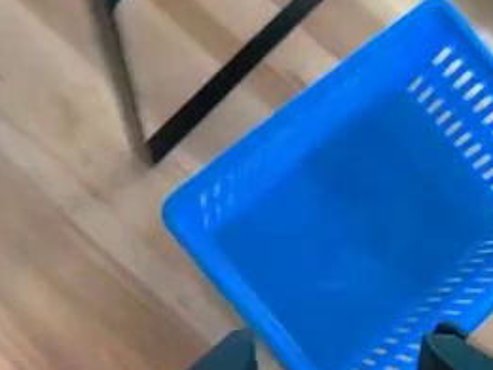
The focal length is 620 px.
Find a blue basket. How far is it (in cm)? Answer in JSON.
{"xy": [385, 266], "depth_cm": 30.4}
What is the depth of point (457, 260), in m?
0.307
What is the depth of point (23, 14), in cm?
29.5
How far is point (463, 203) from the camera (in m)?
0.313
